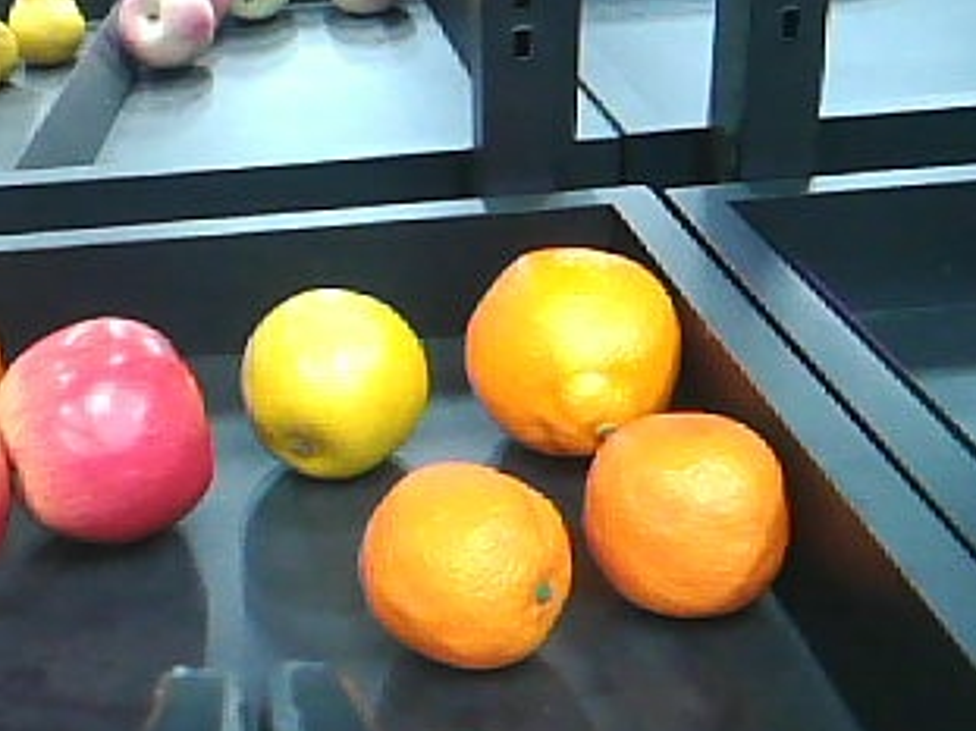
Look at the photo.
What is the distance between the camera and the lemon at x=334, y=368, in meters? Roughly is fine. 0.67 m.
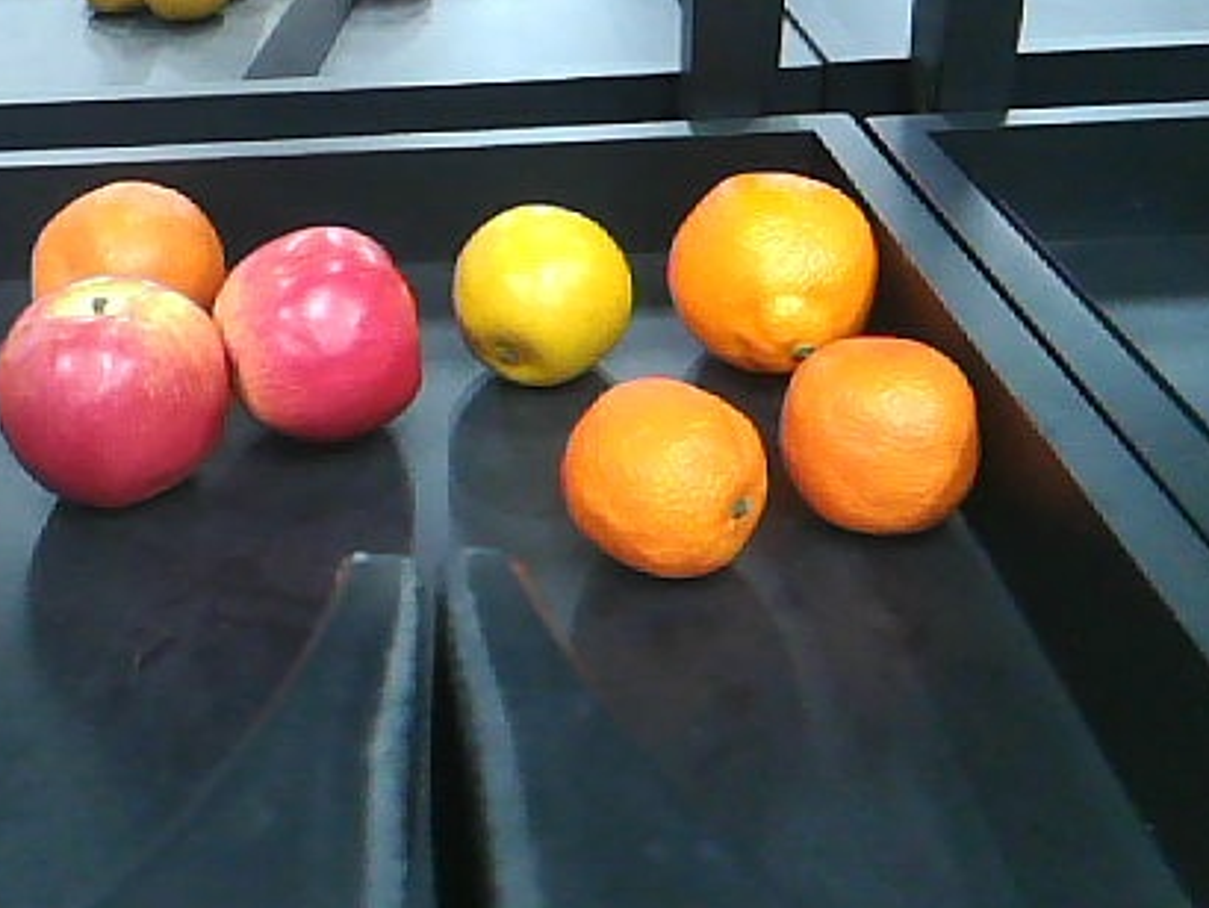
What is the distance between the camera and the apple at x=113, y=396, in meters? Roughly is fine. 0.58 m.
